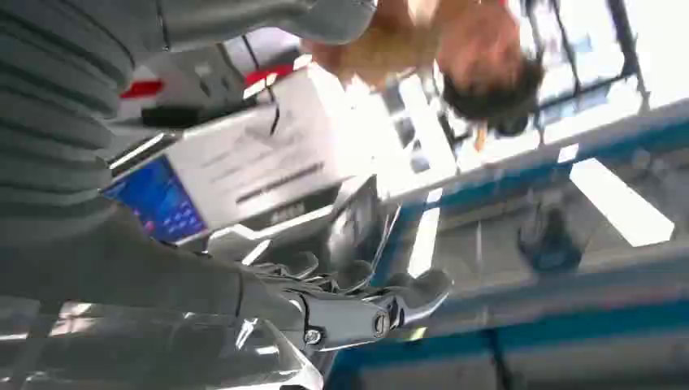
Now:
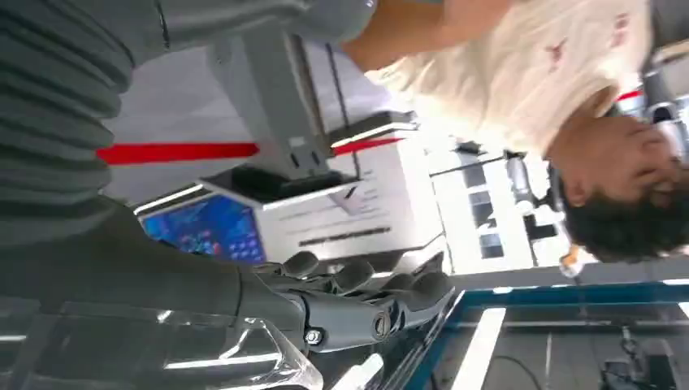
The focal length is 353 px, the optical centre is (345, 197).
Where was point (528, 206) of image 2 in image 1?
[438, 105]
